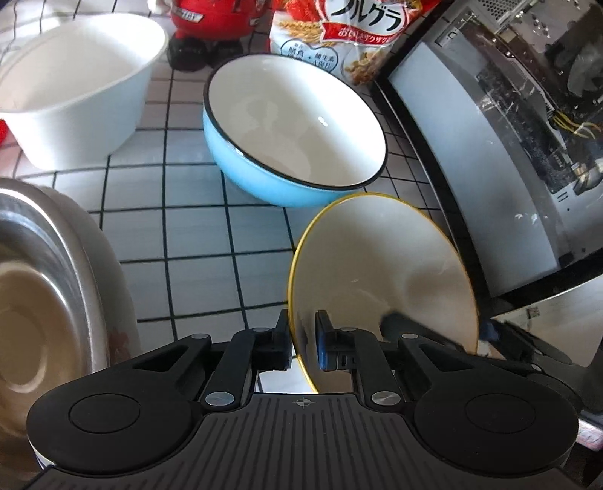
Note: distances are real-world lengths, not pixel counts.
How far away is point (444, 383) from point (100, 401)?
0.289 feet

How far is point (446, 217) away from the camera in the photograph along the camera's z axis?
28.6 cm

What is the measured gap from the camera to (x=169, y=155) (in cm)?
20.0

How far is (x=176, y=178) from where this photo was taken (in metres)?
0.196

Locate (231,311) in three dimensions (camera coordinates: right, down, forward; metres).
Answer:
(-0.047, 0.041, 0.178)

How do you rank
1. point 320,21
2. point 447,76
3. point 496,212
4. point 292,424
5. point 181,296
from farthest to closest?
point 447,76, point 496,212, point 320,21, point 181,296, point 292,424

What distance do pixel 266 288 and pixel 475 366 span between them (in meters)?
0.149

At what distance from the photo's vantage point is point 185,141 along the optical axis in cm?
21.1

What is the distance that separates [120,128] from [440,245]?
0.247 metres

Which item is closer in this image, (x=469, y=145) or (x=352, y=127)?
(x=352, y=127)

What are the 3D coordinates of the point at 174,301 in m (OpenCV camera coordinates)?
(-0.082, 0.034, 0.164)

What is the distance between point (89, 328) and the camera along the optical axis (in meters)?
0.089

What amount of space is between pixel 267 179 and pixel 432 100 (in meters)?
0.271

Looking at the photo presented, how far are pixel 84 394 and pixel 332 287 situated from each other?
5.85 inches

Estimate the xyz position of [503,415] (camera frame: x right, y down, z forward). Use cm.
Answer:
(4.7, 3.9, 4.4)

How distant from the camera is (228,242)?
0.642ft

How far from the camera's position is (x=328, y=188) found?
156 millimetres

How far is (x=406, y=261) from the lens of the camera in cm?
19.2

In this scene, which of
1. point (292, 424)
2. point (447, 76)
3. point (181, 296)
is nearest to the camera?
point (292, 424)

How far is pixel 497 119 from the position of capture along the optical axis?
0.220m

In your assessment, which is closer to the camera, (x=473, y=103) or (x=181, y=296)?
(x=181, y=296)

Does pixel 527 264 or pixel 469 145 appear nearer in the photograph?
pixel 527 264

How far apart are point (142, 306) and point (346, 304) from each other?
0.132m
